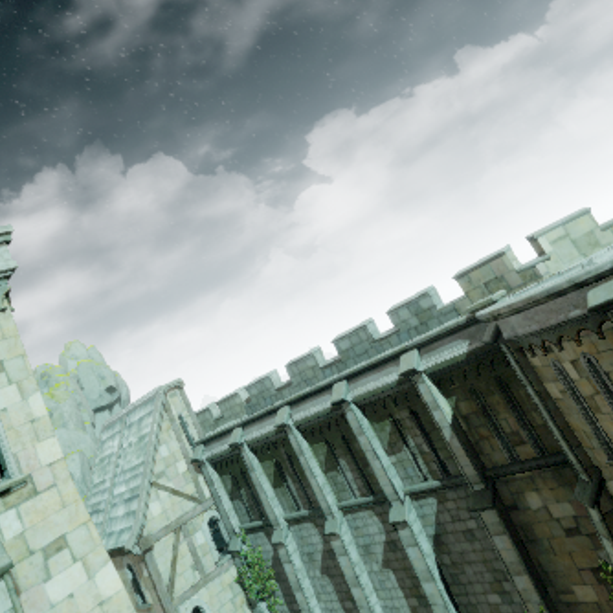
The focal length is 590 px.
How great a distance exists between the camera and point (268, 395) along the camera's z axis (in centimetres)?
3250

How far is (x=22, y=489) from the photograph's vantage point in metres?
9.21

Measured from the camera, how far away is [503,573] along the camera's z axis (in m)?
21.2

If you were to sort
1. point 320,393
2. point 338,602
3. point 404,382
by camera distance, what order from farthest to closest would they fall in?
point 338,602 > point 320,393 > point 404,382

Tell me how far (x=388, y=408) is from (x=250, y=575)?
1308 cm

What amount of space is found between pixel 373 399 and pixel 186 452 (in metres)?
12.7

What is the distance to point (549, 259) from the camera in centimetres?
2155

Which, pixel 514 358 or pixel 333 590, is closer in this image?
pixel 514 358

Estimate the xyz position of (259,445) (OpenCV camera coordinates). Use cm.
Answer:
(-236, 609, 2814)

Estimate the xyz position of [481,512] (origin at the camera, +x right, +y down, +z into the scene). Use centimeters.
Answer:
(526, 621, 2061)

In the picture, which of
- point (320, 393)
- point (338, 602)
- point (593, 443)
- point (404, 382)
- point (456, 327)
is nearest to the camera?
point (593, 443)

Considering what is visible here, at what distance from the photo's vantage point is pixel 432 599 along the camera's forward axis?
22742 millimetres

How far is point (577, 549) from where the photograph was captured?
762 inches

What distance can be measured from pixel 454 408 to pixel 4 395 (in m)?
15.1

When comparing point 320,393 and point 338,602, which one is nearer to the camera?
point 320,393

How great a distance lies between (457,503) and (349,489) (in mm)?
4831

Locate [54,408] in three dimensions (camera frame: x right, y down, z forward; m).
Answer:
(-19.44, 7.57, 44.45)

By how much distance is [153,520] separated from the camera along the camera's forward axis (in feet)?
95.2

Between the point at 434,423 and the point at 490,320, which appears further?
the point at 434,423

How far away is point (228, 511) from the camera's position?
101 feet

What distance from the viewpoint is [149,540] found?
2822 cm

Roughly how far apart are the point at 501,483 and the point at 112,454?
22207 mm

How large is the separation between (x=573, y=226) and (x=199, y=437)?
20.7m
